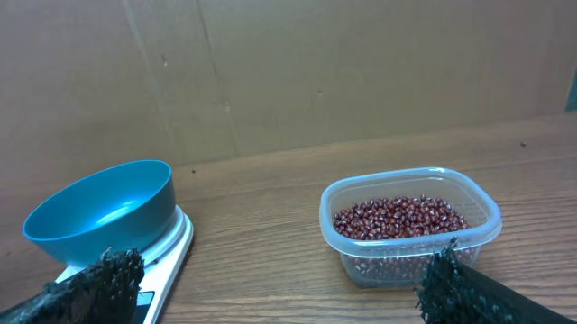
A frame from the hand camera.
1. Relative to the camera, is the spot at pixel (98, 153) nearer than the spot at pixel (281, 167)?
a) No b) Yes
a
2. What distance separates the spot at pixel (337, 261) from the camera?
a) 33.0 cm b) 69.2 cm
a
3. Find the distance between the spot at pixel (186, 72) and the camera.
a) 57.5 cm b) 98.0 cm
a
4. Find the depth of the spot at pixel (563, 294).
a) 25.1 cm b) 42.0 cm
a
